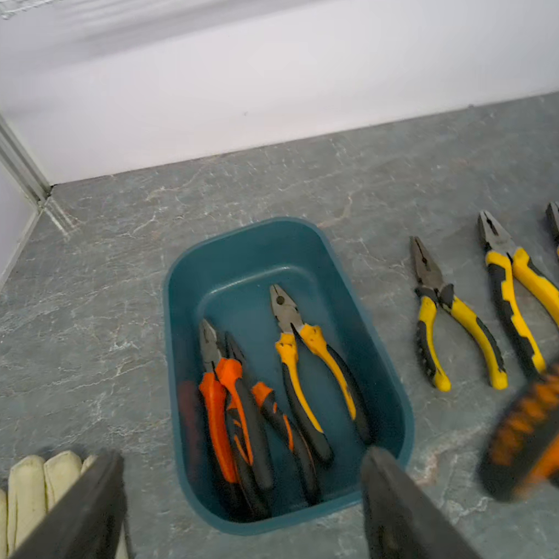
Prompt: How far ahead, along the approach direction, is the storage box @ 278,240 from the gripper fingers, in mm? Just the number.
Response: 302

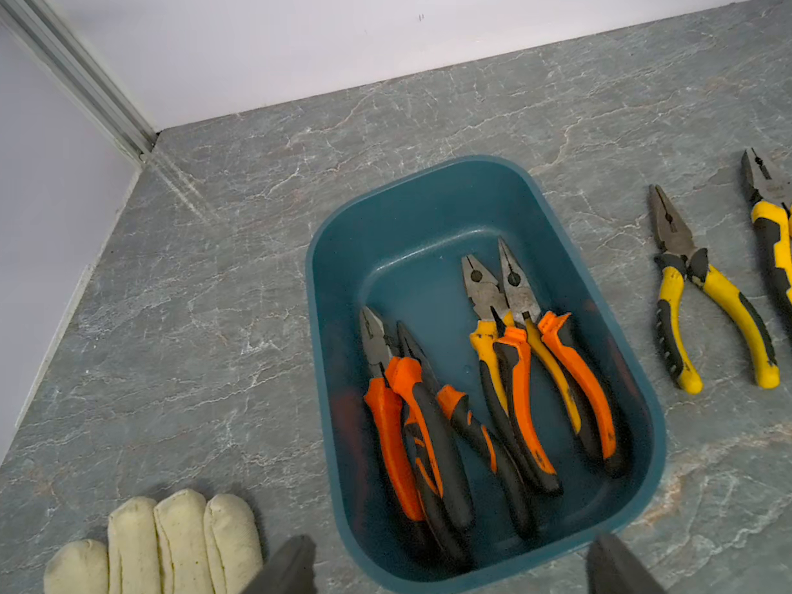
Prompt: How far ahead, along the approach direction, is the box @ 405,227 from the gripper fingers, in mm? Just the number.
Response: 273

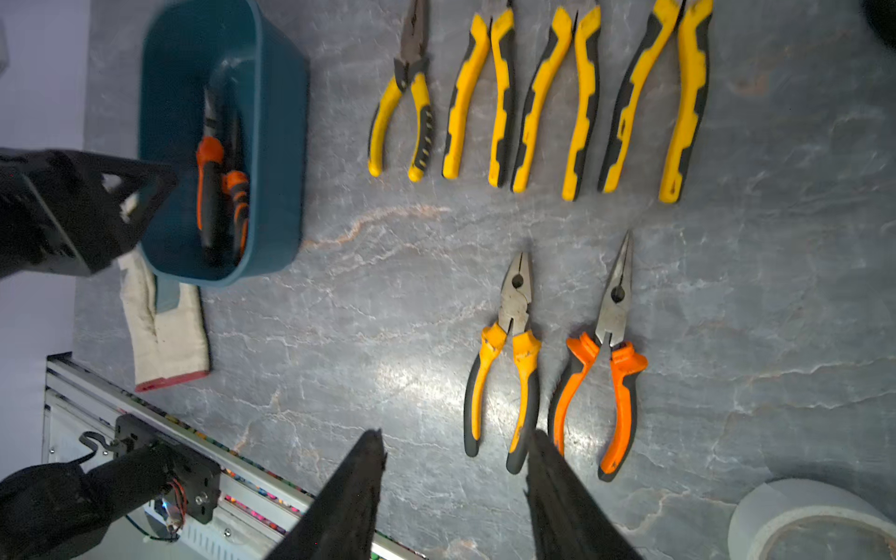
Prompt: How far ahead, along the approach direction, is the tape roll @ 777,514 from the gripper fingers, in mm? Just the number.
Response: 47

